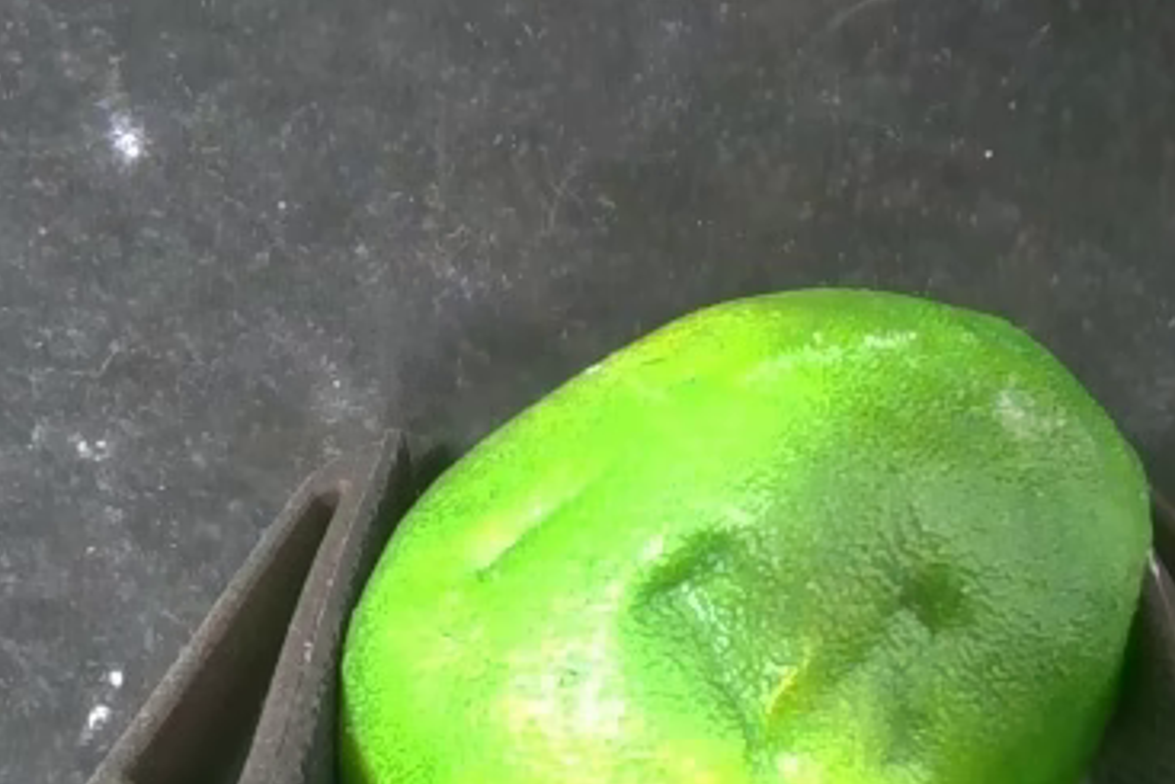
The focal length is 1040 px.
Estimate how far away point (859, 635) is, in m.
0.081
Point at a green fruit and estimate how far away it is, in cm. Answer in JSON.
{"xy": [741, 638], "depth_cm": 7.8}
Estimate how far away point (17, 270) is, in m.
0.117
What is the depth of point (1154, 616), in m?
0.096
